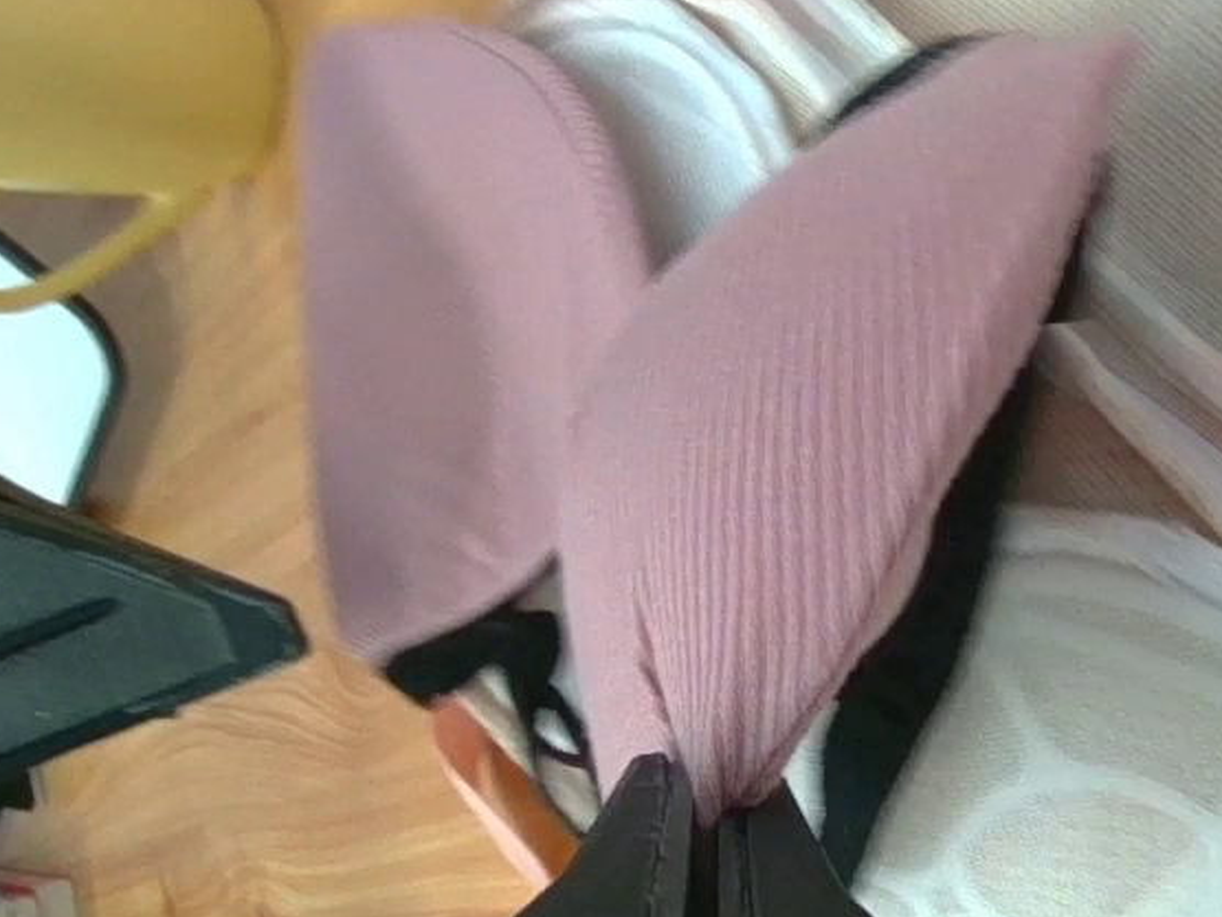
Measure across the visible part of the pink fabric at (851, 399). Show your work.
True size ≈ 3.9 cm
Endpoints: (646, 296), (964, 457)
Apparent size = √((964 - 646)² + (457 - 296)²) = 356 px
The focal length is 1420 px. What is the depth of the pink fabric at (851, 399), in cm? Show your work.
Distance from the camera = focal length × true size / apparent size = 1420 × 3.9 / 356 = 15.6 cm
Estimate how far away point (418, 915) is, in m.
0.409
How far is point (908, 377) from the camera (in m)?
0.145
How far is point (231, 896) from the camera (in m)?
0.518
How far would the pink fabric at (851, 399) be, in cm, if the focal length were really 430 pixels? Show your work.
Distance from the camera = focal length × true size / apparent size = 430 × 3.9 / 356 = 4.7 cm
